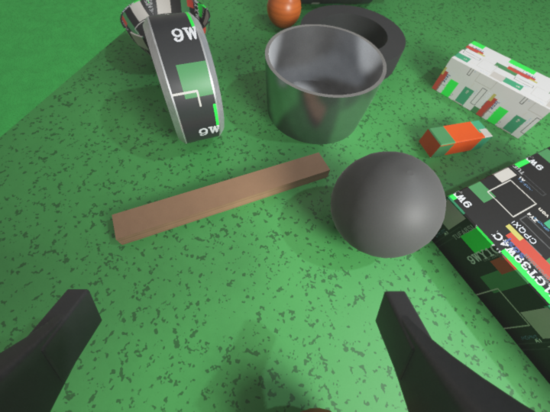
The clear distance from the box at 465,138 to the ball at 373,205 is 68 millimetres.
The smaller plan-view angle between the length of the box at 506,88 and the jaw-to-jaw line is 47 degrees.
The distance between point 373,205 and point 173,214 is 128 millimetres.
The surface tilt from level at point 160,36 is 15 degrees.
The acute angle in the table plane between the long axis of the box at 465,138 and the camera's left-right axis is 15 degrees.
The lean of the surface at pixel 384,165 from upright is 67 degrees.
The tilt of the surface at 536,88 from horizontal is 0 degrees.
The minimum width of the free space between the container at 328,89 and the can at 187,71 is 44 millimetres.
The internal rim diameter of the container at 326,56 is 92 millimetres.
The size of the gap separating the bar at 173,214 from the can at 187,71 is 36 millimetres.
